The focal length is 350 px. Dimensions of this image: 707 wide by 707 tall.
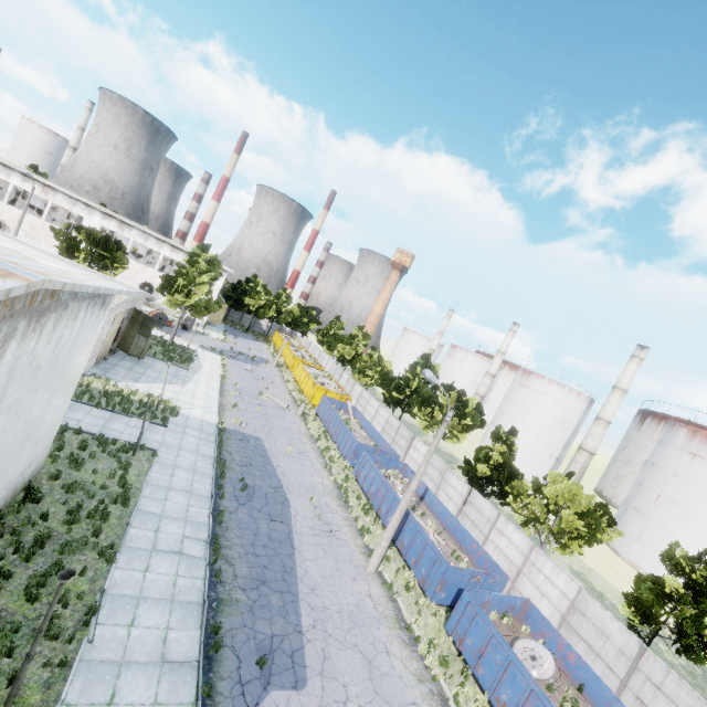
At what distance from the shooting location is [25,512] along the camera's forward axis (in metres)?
12.2

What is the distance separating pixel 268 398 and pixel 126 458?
67.9 ft

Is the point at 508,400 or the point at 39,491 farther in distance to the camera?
the point at 508,400

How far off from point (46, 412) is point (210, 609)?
852 centimetres

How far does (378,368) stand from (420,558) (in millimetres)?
35360

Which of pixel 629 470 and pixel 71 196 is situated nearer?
pixel 71 196

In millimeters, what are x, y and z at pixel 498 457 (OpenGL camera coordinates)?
(12412, -8919, -30203)

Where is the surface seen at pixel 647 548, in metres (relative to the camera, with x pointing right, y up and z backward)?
(32.79, -21.72, -39.38)

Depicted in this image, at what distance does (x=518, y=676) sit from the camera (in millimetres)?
12812

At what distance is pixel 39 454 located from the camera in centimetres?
1295

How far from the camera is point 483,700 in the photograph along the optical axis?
13203 mm

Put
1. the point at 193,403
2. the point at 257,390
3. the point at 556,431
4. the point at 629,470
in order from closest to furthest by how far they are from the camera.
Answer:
the point at 193,403 → the point at 257,390 → the point at 556,431 → the point at 629,470

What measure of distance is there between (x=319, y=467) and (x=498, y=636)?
15374 mm

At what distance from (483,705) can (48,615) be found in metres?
14.7

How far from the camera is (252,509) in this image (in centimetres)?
1803

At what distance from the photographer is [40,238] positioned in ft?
152

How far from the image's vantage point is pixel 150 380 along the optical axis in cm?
2747

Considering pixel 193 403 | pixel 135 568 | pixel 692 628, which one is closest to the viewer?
pixel 135 568

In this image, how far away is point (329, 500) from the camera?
22547mm

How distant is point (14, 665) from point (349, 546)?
13472 mm

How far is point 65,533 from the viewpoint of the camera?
39.4ft

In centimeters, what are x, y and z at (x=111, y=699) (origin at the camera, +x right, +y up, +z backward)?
(-585, -836, -853)

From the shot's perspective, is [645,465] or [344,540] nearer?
[344,540]
